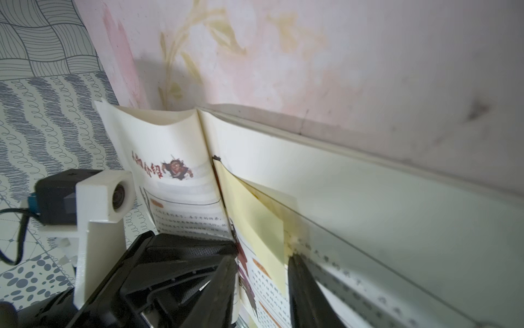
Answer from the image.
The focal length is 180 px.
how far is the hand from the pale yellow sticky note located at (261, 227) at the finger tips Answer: Around 24 mm, I'd say.
